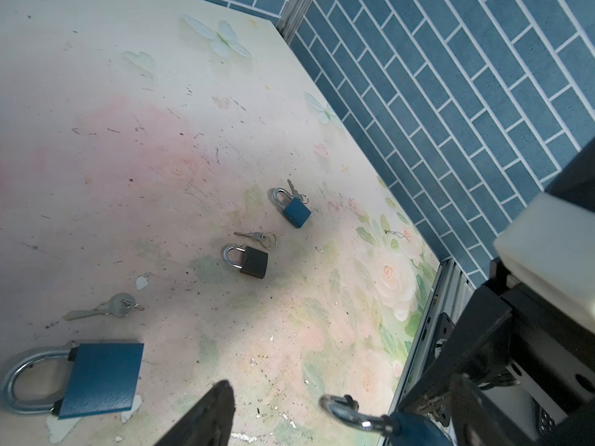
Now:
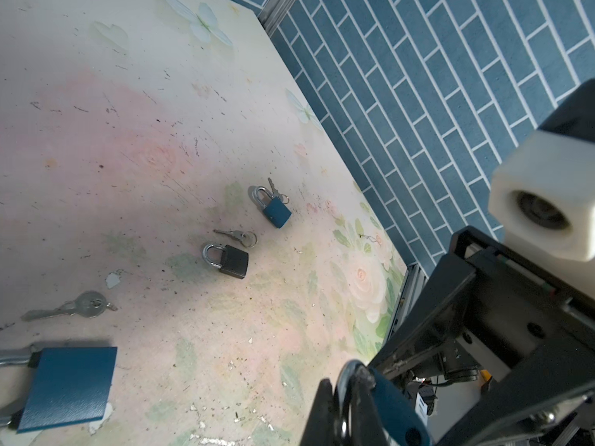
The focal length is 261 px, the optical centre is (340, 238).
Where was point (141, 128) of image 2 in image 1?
[166, 143]
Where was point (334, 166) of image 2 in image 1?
[356, 163]
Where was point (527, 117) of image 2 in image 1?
[570, 87]
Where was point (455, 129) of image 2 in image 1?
[485, 110]
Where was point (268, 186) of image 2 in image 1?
[287, 188]
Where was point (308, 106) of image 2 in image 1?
[328, 106]
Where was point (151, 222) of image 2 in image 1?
[176, 228]
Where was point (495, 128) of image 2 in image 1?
[531, 103]
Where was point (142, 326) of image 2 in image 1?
[168, 324]
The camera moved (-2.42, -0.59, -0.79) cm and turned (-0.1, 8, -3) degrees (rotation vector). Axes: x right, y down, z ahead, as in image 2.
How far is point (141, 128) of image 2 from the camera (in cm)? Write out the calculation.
Match in image 1: (166, 143)
Lens distortion: small, but non-square pixels can throw off triangulation
Estimated depth ≈ 29.4 cm
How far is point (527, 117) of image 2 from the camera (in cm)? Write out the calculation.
Match in image 1: (570, 87)
Lens distortion: small, but non-square pixels can throw off triangulation
Estimated depth ≈ 55.0 cm
